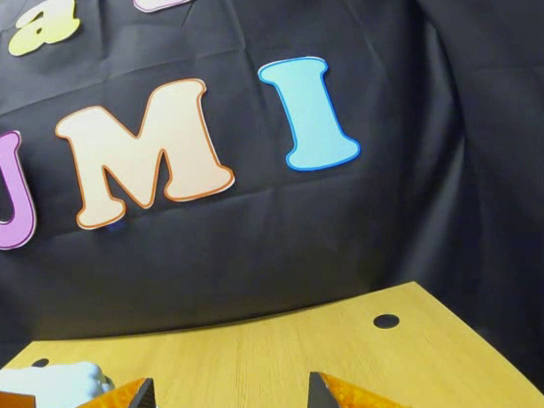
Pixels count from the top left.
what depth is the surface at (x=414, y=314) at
About 58.1 centimeters
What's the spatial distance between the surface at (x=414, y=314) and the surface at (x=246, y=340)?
About 37.4 centimeters
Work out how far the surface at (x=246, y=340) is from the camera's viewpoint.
About 60.0 centimeters
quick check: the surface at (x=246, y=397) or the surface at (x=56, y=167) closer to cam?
The surface at (x=246, y=397)
